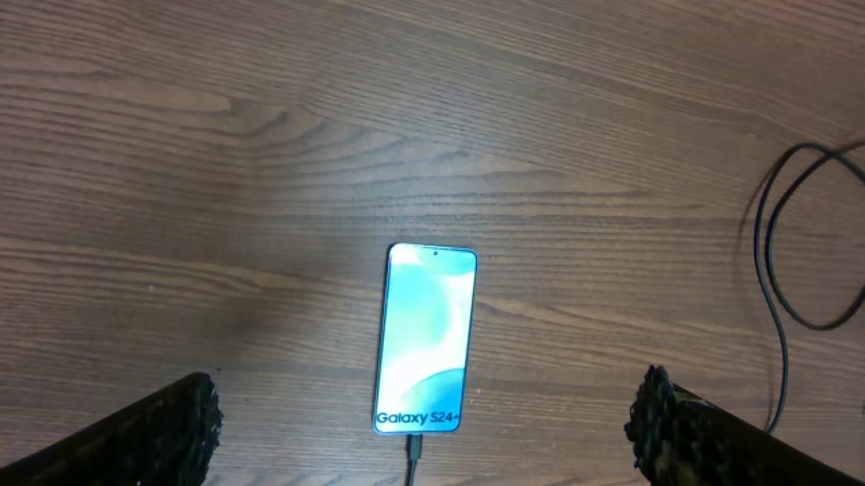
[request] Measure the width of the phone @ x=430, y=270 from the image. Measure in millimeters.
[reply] 73 millimeters
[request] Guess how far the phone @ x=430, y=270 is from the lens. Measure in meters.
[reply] 0.360 meters
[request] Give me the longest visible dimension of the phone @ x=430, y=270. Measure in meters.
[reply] 0.156 meters
